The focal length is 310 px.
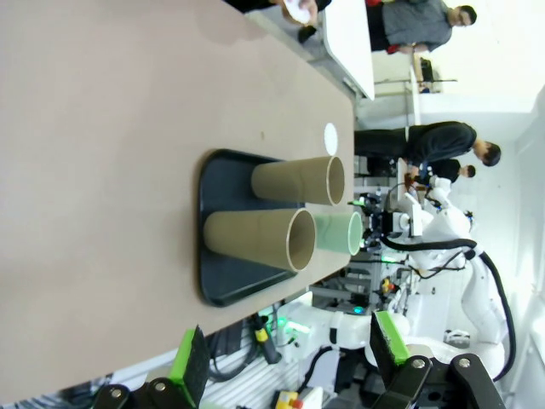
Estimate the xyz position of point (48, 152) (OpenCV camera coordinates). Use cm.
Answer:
(-24.0, -6.1, 26.6)

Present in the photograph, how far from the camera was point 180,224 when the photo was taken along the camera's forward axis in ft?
1.432

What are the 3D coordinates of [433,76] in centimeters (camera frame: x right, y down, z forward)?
(189.6, -158.2, 310.4)

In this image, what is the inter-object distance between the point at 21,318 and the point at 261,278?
0.453 meters

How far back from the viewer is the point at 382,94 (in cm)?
346.2

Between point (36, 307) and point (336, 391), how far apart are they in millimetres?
2673

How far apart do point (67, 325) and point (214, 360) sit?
48.8 cm

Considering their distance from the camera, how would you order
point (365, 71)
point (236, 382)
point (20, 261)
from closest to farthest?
point (20, 261)
point (236, 382)
point (365, 71)

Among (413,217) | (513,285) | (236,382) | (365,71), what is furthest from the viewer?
(513,285)

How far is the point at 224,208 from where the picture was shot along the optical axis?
20.28 inches

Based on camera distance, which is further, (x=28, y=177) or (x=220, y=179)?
(x=220, y=179)

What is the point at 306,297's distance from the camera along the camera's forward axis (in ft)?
3.598

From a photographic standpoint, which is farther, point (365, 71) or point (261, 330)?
point (365, 71)

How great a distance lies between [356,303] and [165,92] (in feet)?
7.752

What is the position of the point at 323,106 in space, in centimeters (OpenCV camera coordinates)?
(14.2, -29.3, 84.6)

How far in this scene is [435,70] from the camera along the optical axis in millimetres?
3064

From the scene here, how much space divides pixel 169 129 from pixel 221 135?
0.360 ft

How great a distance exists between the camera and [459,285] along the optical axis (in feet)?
11.824

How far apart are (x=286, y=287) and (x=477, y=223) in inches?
165.64

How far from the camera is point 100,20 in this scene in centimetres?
29.2

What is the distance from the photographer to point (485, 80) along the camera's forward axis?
2738 millimetres

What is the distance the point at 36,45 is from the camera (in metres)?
0.229
